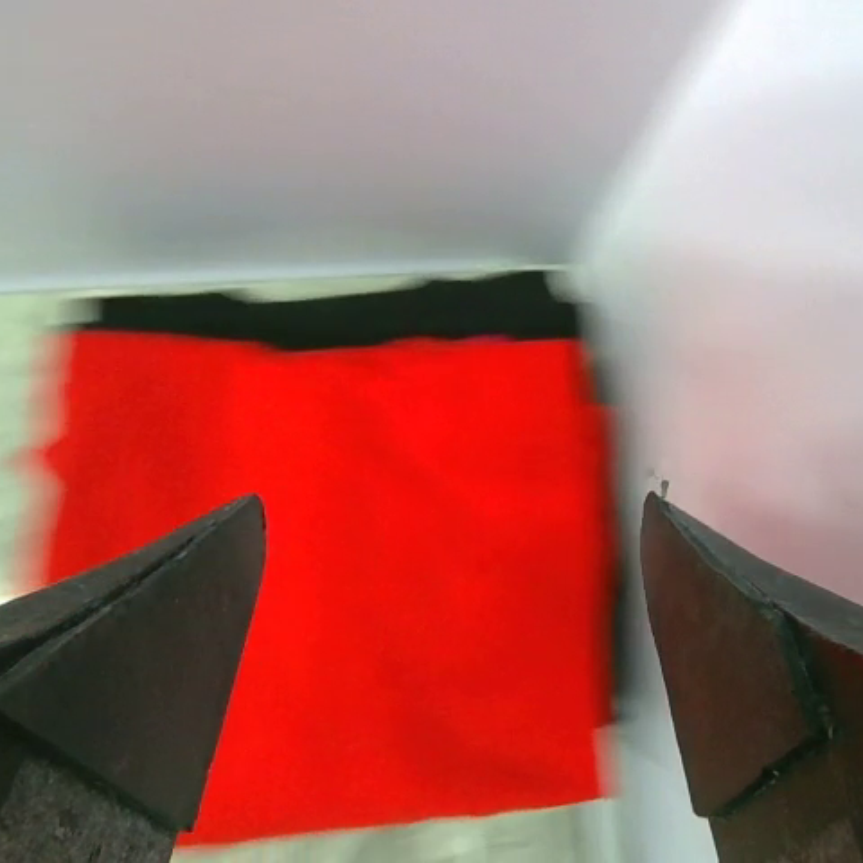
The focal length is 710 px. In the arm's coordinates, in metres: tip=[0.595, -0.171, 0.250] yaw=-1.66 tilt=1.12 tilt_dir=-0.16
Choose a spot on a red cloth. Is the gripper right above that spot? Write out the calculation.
Red cloth: pixel (421, 678)
Going straight down, the gripper lands at: (416, 561)
Error right in the image ≈ 0.004 m
Error up in the image ≈ -0.053 m
Image right, in the arm's axes = (cos(yaw), sin(yaw)) = (cos(-1.66), sin(-1.66)) = (-0.089, -0.996)
Image up, in the arm's axes = (-sin(yaw), cos(yaw)) = (0.996, -0.089)
Move = error right × image right + error up × image up = 0.004 × (-0.089, -0.996) + (-0.053) × (0.996, -0.089) = (-0.053, 0.001) m
Goal = tip + move = (0.595, -0.171) + (-0.053, 0.001) = (0.542, -0.170) m
Length of the move = √((-0.053)² + 0.001²) = 0.053 m
Lined up (within 0.02 m)? 0.053 ≥ 0.02, so no
